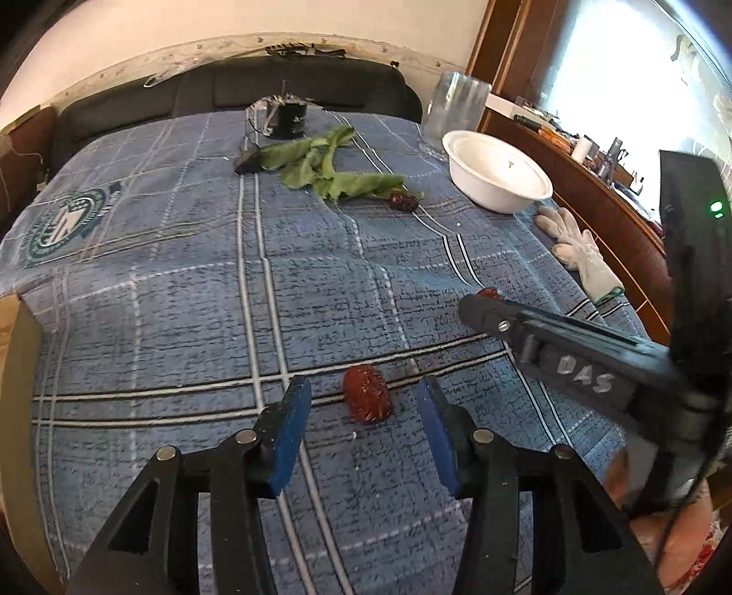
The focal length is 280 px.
If the arm reached for the image centre instead of the blue plaid cloth at [183, 298], which way would it need to shift to reach the blue plaid cloth at [183, 298], right or left?
A) right
B) left
B

Suppose the blue plaid cloth at [183, 298] gets flicked horizontally so it crosses the whole picture before leaving. Does it go left or right?
A) left
B) right
B

